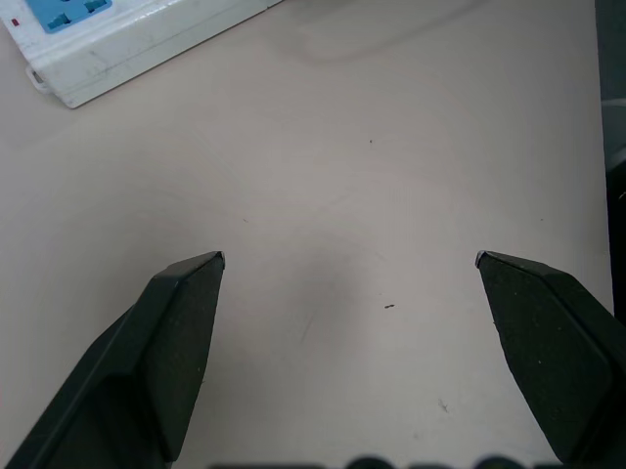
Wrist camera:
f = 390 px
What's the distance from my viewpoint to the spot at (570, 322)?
6.6 centimeters
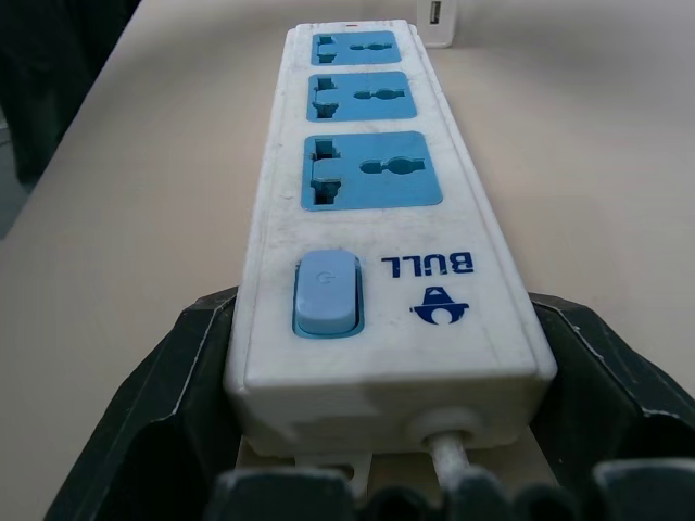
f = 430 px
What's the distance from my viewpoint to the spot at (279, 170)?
10.3 centimeters
